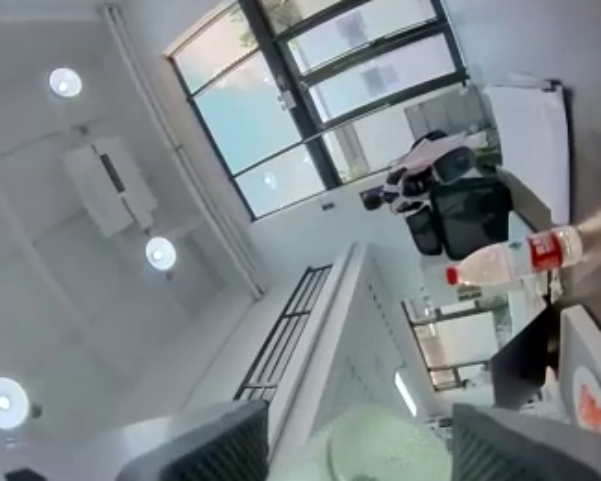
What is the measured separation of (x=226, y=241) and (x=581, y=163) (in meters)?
5.094

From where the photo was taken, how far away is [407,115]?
11.569 ft

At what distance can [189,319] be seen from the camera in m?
5.031

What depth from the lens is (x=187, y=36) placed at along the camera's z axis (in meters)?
4.086

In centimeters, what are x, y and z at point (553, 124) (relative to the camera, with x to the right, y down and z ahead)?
(33.3, -17.0, 27.0)

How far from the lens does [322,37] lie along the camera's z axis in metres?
3.625

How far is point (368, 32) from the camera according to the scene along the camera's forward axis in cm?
336.3

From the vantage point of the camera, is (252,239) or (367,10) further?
(252,239)

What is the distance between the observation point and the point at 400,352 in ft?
16.402

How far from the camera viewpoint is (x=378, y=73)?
11.721ft

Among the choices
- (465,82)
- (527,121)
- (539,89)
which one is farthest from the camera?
(465,82)

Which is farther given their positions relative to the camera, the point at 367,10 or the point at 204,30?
the point at 204,30

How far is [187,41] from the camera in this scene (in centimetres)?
423.4

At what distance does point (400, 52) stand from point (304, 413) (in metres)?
4.470

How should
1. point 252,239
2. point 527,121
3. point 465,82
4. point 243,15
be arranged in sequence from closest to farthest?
point 527,121
point 465,82
point 243,15
point 252,239

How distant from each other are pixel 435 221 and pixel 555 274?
1220mm

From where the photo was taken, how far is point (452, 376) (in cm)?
502.8

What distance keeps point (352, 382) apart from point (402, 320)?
2.062 meters

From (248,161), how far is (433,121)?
10.087ft

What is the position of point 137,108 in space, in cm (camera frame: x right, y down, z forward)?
(-277.5, -220.5, 436.6)

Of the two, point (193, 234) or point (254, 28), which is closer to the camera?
point (254, 28)

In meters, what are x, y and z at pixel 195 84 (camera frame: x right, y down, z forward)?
(-1.890, -2.687, 4.583)

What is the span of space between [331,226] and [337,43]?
2789 millimetres
